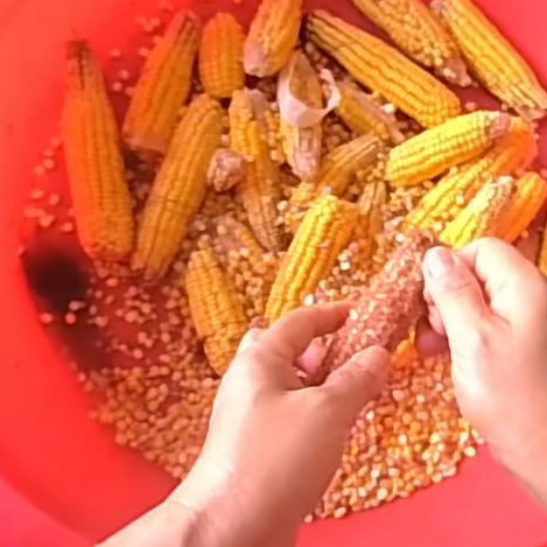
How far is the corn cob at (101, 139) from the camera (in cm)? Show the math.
Edge pixels: (71, 43), (115, 265)
Actual size ~ 20.5 cm
Size in the image = sqrt((115 - 71)**2 + (265 - 43)**2) = 226 px
Focal length ~ 720 px
Depth = focal length * actual size / size in the image = 720 * 20.5 / 226 = 65.3 cm
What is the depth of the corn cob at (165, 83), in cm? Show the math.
Edge pixels: (192, 15), (135, 151)
Actual size ~ 14.0 cm
Size in the image = sqrt((192 - 135)**2 + (151 - 15)**2) = 147 px
Depth = focal length * actual size / size in the image = 720 * 14.0 / 147 = 68.6 cm
